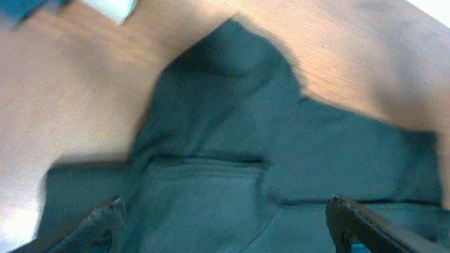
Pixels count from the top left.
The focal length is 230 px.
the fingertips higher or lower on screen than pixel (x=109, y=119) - Lower
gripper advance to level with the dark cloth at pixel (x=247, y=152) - 18.5 cm
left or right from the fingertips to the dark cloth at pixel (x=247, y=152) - Right
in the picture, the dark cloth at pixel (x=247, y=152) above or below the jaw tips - Above
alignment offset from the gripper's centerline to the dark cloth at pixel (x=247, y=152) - 2.8 cm right, then 9.0 cm down
